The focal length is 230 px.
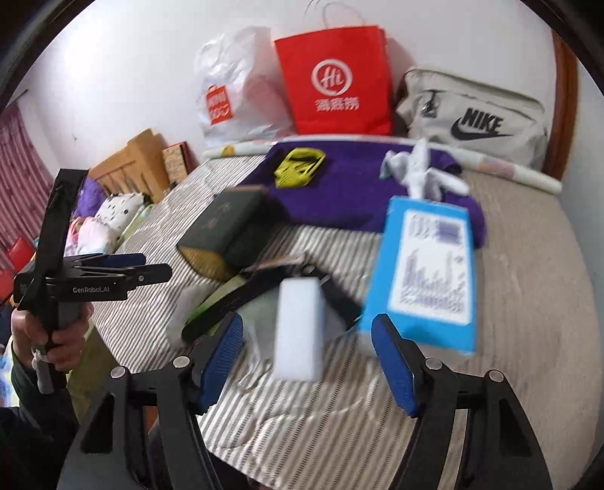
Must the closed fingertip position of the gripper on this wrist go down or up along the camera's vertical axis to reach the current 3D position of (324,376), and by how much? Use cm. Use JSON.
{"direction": "down", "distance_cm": 7.0}

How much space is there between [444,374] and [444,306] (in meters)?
0.093

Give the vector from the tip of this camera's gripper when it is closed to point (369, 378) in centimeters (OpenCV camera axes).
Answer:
(5.3, 6.9, 4.7)

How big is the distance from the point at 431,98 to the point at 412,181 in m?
0.257

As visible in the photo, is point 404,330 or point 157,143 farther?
point 157,143

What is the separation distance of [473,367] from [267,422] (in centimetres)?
19.4

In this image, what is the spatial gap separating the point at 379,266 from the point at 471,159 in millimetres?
346

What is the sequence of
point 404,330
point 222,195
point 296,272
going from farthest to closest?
1. point 222,195
2. point 296,272
3. point 404,330

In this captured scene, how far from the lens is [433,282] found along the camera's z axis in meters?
0.158

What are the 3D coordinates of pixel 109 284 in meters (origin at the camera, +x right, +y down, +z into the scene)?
(-0.151, 0.021, 0.130)

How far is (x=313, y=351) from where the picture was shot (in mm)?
156

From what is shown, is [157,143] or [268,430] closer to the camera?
[268,430]

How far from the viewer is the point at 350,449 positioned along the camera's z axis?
0.138 metres

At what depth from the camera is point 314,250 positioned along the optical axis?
28.5cm

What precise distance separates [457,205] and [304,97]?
0.408 metres

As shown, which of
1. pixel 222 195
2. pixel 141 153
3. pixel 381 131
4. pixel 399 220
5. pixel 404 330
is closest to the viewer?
pixel 404 330

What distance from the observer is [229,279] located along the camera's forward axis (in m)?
0.260

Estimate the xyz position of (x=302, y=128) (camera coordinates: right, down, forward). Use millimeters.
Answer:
(-9, -314, 507)

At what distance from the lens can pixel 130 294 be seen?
0.974ft

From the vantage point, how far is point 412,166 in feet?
0.947

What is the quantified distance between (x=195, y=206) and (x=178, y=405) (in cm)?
44.1

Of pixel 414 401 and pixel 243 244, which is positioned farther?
pixel 243 244

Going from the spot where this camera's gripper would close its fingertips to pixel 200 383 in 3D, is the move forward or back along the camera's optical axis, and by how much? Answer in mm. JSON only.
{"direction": "back", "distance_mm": 62}

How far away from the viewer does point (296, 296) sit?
17.5cm

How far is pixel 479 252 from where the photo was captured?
0.764 ft

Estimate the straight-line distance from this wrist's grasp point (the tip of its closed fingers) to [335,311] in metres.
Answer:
0.095

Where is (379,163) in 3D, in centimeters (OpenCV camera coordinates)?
(13.1, -17.0, 38.3)
